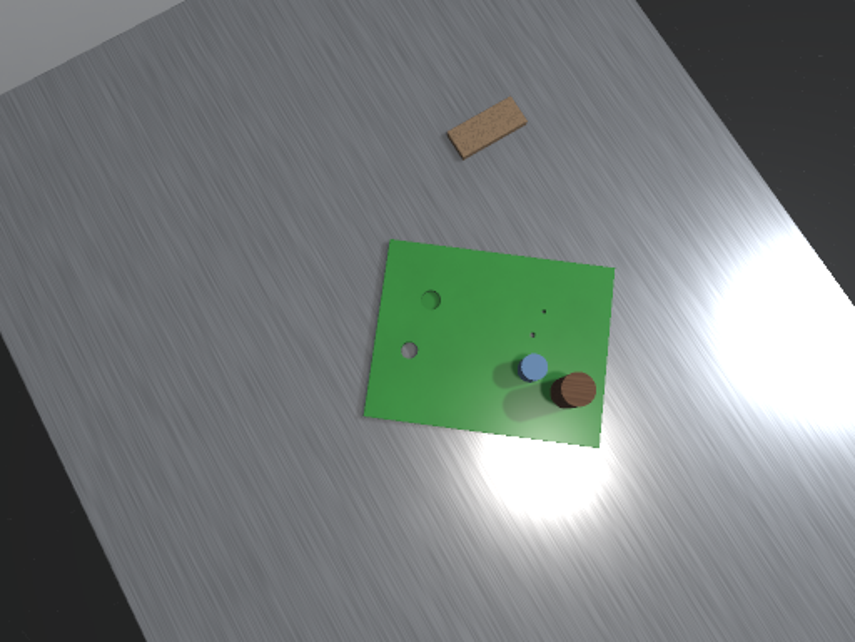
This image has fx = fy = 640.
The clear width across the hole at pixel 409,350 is 1.6 centimeters.
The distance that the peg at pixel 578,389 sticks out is 5.2 centimeters.
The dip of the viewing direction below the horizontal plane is 80°.
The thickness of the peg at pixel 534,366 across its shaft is 2.3 centimeters.
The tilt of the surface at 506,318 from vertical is 90°.
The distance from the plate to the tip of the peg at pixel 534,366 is 2.7 centimeters.
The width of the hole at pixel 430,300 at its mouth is 1.9 centimeters.
